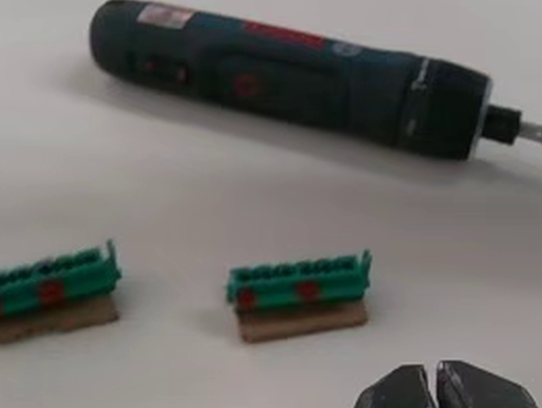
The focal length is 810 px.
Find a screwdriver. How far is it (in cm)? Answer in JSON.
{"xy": [406, 100], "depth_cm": 30.6}
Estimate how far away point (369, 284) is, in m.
0.265
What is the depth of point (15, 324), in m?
0.244
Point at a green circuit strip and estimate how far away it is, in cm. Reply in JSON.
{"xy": [323, 280], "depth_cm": 25.5}
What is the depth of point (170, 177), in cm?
30.3
